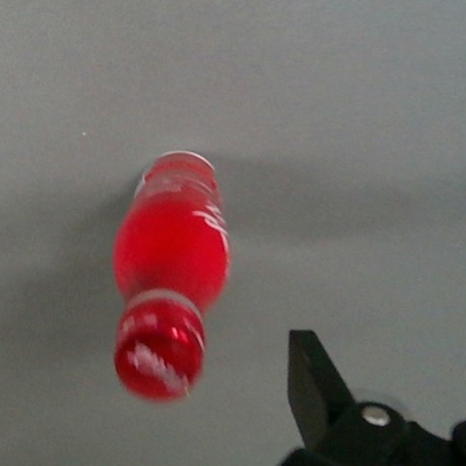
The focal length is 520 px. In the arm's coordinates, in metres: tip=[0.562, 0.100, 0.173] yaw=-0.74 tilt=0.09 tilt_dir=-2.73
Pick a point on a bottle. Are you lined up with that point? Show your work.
Bottle: pixel (171, 258)
Where the gripper would land: (131, 340)
Error right in the picture ≈ 0.011 m
Error up in the picture ≈ 0.010 m
Picture right, in the arm's axes = (cos(yaw), sin(yaw)) = (cos(-0.74), sin(-0.74)) = (0.738, -0.674)
Picture up, in the arm's axes = (-sin(yaw), cos(yaw)) = (0.674, 0.738)
Move = error right × picture right + error up × picture up = 0.011 × (0.738, -0.674) + 0.010 × (0.674, 0.738) = (0.015, 0.000) m
Goal = tip + move = (0.562, 0.100) + (0.015, 0.000) = (0.577, 0.100) m
Distance to move = √(0.015² + 0.000²) = 0.015 m
Lined up (within 0.02 m)? 0.015 < 0.02, so yes
